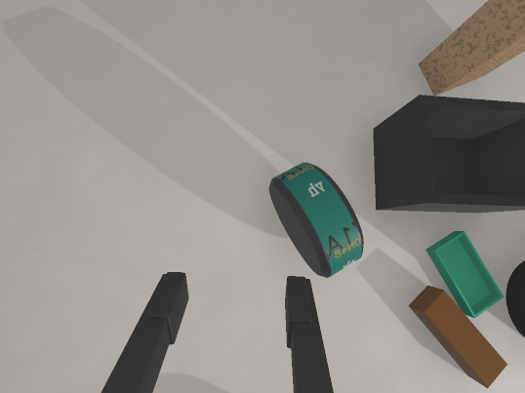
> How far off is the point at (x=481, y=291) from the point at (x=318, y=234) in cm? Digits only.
20.5
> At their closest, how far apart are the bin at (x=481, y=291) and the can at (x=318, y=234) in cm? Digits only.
8.9
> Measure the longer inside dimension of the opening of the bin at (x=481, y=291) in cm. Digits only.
6.4
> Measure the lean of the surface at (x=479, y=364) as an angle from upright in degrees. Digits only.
90
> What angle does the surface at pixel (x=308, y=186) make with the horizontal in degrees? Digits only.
33
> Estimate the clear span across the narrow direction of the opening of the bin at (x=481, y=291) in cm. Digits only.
3.2
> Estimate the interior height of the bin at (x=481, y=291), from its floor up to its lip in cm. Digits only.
1.1
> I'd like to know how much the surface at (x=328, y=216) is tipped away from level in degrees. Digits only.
1
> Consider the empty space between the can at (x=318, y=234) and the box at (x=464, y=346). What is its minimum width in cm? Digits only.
8.3
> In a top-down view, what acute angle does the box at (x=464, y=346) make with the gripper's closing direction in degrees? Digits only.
48
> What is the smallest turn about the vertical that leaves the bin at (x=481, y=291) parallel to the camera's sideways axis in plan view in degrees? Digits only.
61
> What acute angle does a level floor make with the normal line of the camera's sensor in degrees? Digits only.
82
